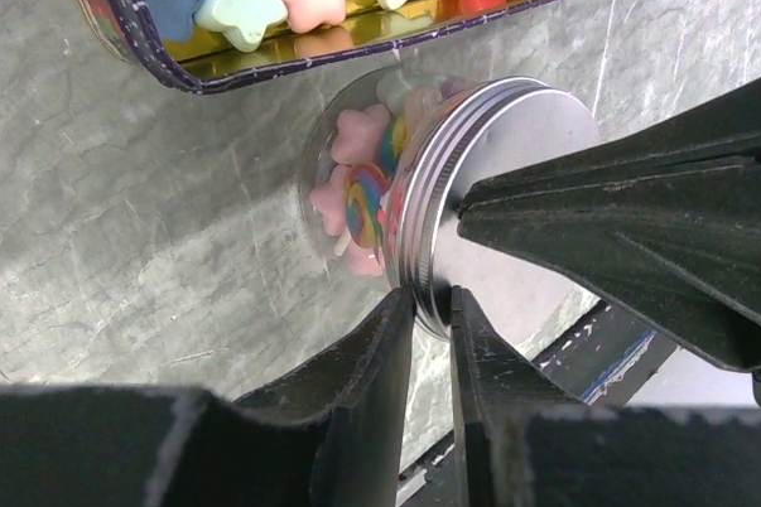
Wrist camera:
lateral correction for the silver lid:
Right
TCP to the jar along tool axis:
1.5 inches
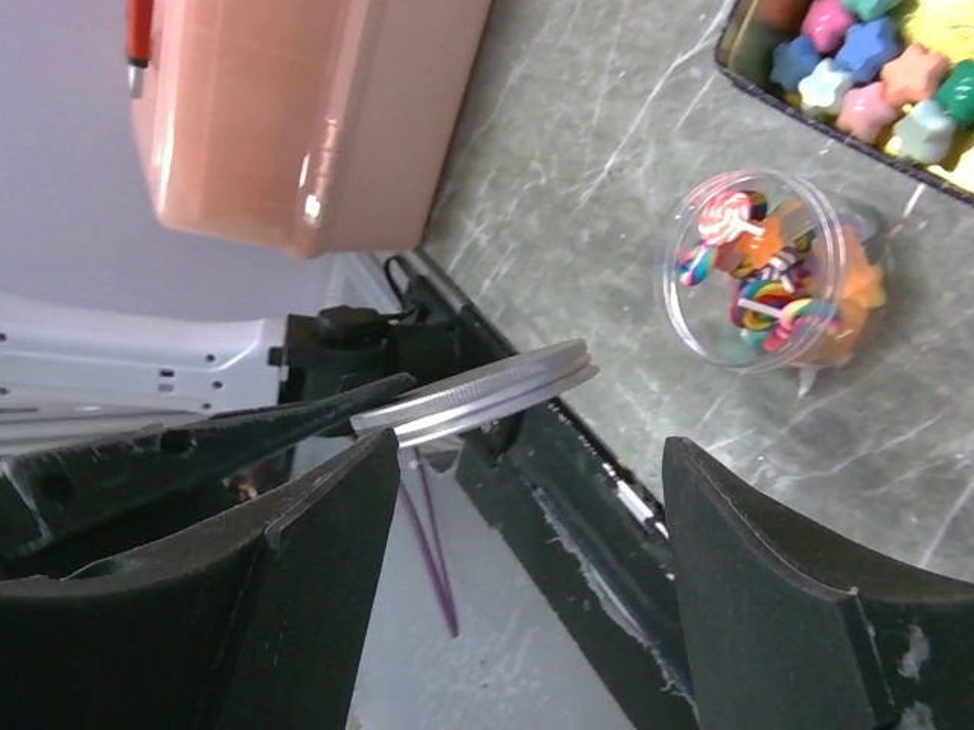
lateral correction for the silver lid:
Left
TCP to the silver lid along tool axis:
1.4 inches
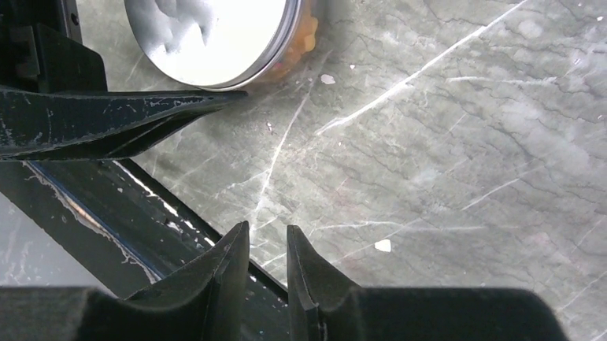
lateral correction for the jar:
Left
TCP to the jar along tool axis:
2.1 inches
